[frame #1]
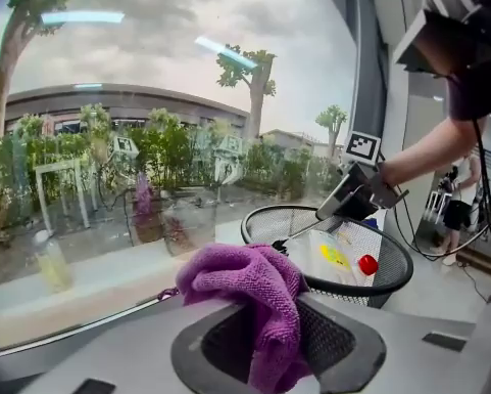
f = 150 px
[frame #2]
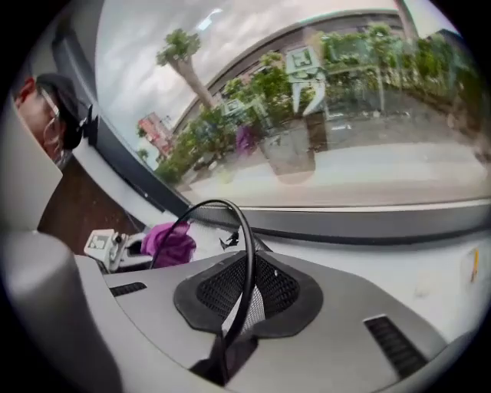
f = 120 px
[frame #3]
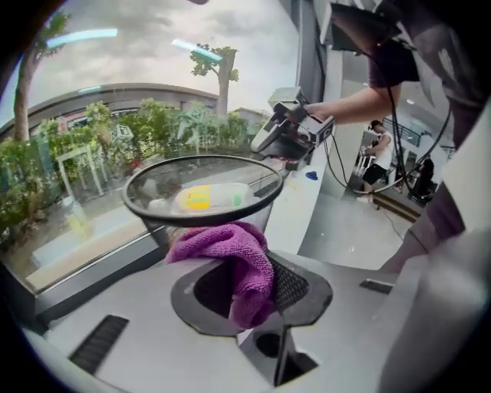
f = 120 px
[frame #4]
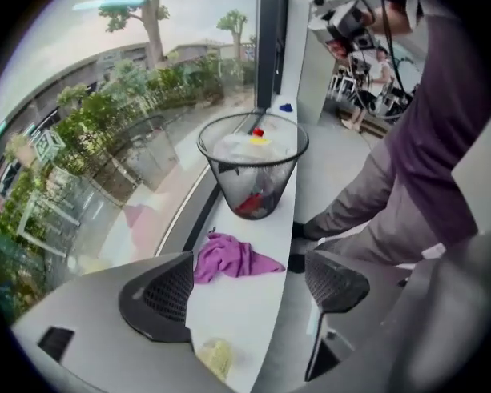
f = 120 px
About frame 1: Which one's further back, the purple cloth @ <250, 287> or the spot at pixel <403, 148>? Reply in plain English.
The spot at pixel <403, 148>, by depth.
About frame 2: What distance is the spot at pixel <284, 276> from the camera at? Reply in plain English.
Somewhere near 67 millimetres.
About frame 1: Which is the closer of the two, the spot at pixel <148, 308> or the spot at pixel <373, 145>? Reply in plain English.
Closer: the spot at pixel <373, 145>
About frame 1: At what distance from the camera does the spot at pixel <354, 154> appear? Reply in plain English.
229 millimetres, roughly.
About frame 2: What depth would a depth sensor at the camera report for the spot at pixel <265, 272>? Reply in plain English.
The camera is 88 millimetres from the spot at pixel <265, 272>.
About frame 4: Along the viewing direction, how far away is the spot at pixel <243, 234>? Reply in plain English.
346 millimetres from the camera.
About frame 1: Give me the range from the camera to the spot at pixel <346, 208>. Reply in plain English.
254 millimetres from the camera.
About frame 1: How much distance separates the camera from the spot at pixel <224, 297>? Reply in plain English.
About 78 millimetres.
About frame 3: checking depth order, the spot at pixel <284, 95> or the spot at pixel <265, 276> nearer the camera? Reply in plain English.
The nearer one is the spot at pixel <265, 276>.
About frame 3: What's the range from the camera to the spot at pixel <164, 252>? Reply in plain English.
About 255 millimetres.
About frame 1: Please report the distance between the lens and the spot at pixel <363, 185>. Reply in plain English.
229 millimetres.
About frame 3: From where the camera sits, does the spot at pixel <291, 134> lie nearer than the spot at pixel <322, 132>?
no
